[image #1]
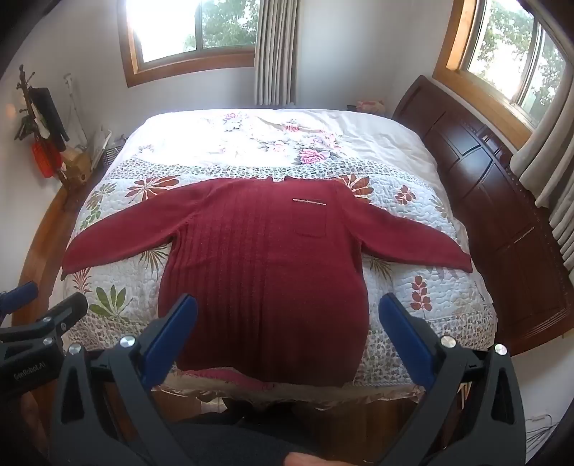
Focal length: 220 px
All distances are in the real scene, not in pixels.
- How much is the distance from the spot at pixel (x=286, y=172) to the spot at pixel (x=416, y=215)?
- ~0.458 m
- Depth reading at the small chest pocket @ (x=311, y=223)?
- ~0.503 m
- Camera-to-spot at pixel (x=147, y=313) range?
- ~0.399 m
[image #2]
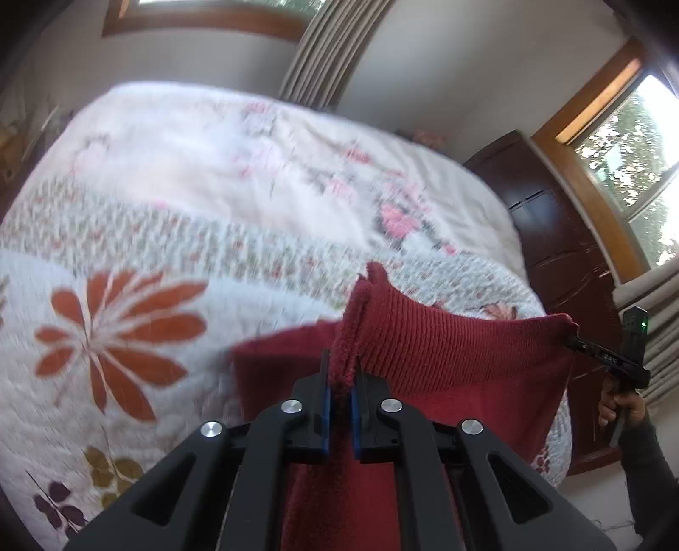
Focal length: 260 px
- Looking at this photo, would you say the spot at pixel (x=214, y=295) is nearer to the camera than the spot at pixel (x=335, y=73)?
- yep
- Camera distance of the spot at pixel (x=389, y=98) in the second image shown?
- ~1.324 m
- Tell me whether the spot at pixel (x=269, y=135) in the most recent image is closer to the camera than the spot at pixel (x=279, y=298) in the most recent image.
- nope
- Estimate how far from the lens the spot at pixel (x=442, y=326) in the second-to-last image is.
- ~0.416 m
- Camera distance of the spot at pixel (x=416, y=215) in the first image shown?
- ~0.585 m
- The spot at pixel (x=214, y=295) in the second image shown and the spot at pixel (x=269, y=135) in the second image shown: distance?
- ~0.698 m
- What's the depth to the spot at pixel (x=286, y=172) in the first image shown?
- ~0.752 m
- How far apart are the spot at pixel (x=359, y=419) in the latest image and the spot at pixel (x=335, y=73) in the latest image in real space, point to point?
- ~1.590 m
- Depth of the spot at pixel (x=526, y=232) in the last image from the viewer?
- ~1.003 m
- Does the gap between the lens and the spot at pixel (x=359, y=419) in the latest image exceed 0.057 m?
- yep
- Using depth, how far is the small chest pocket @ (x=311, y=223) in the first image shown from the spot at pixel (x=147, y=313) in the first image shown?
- ~0.432 m
